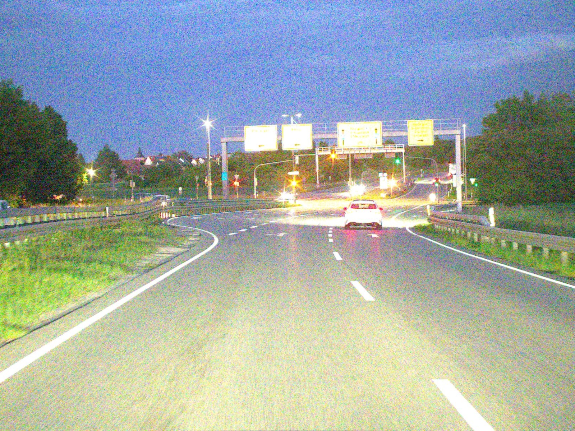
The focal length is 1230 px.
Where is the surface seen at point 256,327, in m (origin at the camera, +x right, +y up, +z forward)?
(-0.36, -1.27, 14.04)

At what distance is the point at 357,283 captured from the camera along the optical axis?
20581mm

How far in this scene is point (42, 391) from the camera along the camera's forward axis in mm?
9505

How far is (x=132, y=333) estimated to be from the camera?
13481mm

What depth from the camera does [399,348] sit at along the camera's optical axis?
1204 cm

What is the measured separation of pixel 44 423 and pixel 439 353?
4.48 metres

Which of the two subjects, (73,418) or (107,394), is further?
(107,394)

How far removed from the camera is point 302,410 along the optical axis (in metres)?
8.64

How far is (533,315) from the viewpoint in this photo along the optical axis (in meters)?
15.3

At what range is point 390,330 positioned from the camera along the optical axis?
13669 mm

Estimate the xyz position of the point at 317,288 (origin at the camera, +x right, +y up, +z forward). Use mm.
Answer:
(483, -1160, 19707)

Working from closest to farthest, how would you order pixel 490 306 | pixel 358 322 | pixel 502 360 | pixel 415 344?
pixel 502 360 < pixel 415 344 < pixel 358 322 < pixel 490 306

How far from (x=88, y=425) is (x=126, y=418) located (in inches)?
13.3

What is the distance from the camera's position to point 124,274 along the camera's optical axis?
23.1 m

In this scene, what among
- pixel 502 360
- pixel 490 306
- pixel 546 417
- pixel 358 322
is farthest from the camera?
pixel 490 306

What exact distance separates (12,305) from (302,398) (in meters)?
7.64

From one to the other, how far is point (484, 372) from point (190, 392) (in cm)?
260

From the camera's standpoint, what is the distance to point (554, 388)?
9558 mm

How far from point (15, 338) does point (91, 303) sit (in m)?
4.59

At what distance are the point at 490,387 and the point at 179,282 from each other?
1211cm

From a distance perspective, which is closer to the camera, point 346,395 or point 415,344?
point 346,395

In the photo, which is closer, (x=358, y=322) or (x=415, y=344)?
(x=415, y=344)

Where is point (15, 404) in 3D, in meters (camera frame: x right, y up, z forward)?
(-1.97, -1.36, 8.95)
